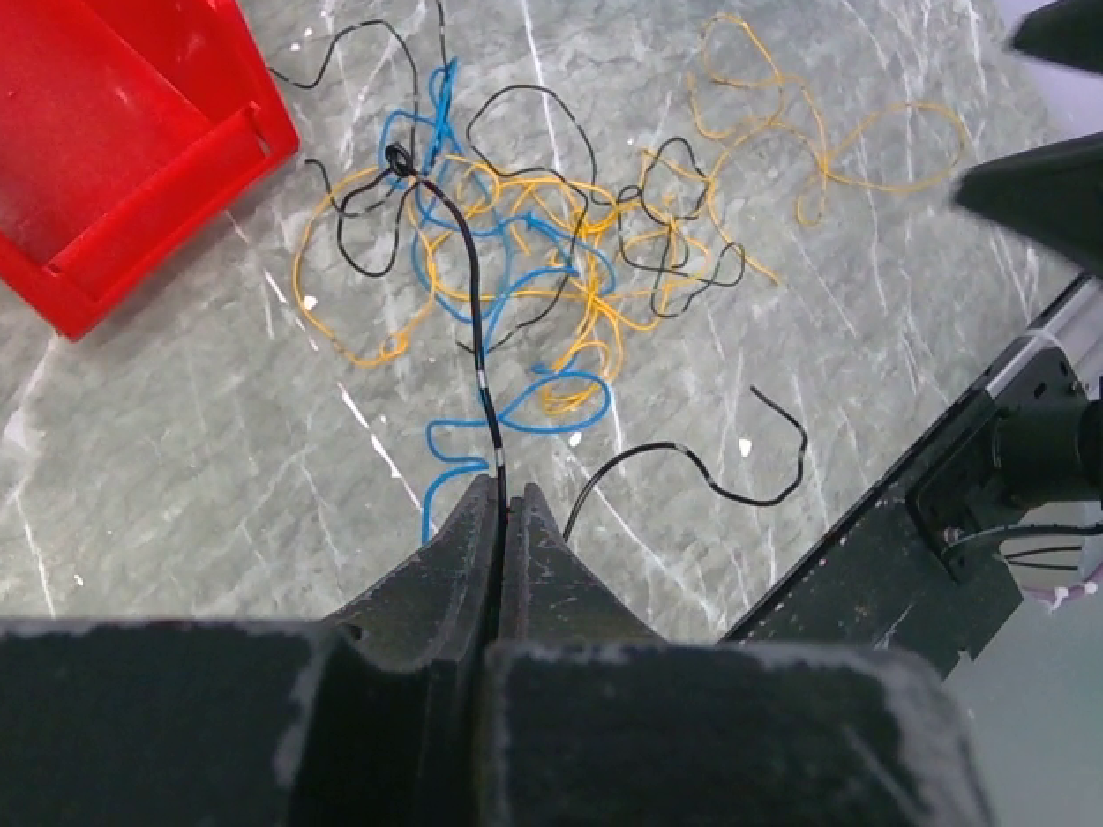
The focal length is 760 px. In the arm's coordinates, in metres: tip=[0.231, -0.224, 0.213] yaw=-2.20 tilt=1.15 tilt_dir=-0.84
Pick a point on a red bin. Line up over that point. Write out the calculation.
Red bin: at (59, 108)
Spot straight below the gripper: (330, 538)
Offset right in the image ≈ -0.121 m
Offset up in the image ≈ 0.167 m
Image right, in the arm's axes = (cos(yaw), sin(yaw)) = (cos(-2.20), sin(-2.20)) = (-0.589, -0.808)
Image up, in the arm's axes = (-sin(yaw), cos(yaw)) = (0.808, -0.589)
Move = offset right × image right + offset up × image up = -0.121 × (-0.589, -0.808) + 0.167 × (0.808, -0.589) = (0.206, -0.001) m
New position = tip + move = (0.231, -0.224) + (0.206, -0.001) = (0.437, -0.225) m
Distance to move = √(0.206² + (-0.001)²) = 0.206 m
Lined up before the move (within 0.02 m)? 0.206 ≥ 0.02, so no
